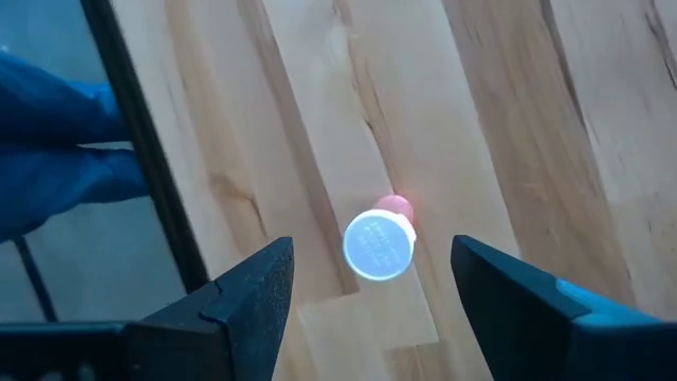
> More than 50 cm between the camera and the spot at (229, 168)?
No.
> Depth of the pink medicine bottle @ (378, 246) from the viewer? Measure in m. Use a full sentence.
The pink medicine bottle @ (378, 246) sits 0.127 m from the camera.
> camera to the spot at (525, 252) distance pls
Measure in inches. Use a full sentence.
In this image, the depth of the spot at (525, 252) is roughly 6.9 in.
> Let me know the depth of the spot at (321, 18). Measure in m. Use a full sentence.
The z-distance from the camera to the spot at (321, 18) is 0.183 m.
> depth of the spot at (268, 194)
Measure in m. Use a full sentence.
The spot at (268, 194) is at a depth of 0.205 m.
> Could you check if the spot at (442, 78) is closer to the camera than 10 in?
Yes.
